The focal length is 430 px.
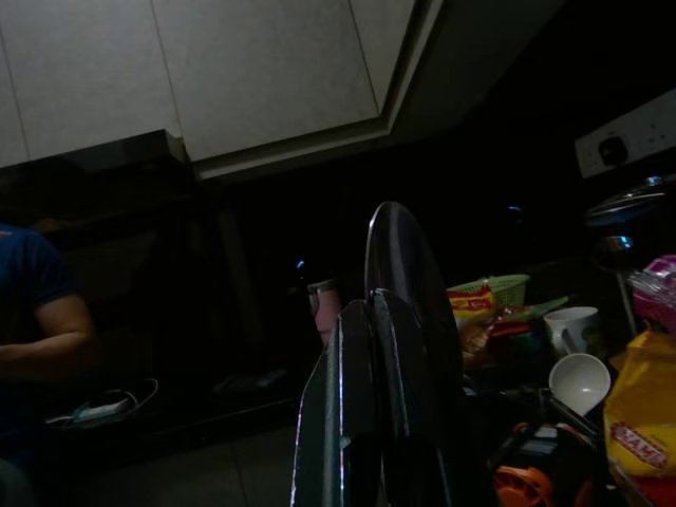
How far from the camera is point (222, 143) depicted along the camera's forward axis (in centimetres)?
98.4

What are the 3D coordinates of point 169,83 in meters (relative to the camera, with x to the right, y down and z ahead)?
(-0.386, -0.369, 0.972)

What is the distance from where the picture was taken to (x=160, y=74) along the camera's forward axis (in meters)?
0.969

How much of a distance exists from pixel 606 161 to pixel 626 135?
0.063 metres

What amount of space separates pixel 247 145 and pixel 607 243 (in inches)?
31.06

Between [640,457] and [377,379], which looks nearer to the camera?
[377,379]

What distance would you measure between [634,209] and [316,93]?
0.770 metres

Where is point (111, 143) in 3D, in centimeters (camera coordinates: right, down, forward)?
(-47.5, -21.4, 89.0)

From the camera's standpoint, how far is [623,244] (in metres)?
0.384

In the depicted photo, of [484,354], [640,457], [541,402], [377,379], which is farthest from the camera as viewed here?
[484,354]

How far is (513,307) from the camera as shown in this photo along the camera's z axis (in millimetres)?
1090

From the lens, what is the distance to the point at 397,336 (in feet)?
0.270

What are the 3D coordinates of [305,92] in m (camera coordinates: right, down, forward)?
(-0.076, -0.359, 0.999)

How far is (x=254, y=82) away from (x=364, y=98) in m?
0.262

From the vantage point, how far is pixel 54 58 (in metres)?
0.956

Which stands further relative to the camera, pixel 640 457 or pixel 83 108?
pixel 83 108

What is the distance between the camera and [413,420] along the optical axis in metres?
0.066

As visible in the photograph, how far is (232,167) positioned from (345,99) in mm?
313

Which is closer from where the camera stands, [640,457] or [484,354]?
[640,457]

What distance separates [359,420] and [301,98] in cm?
100.7

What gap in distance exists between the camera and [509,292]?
1134mm

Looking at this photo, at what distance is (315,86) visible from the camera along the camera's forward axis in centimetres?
100.1

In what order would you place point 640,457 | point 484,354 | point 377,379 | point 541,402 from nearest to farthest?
point 377,379 < point 640,457 < point 541,402 < point 484,354
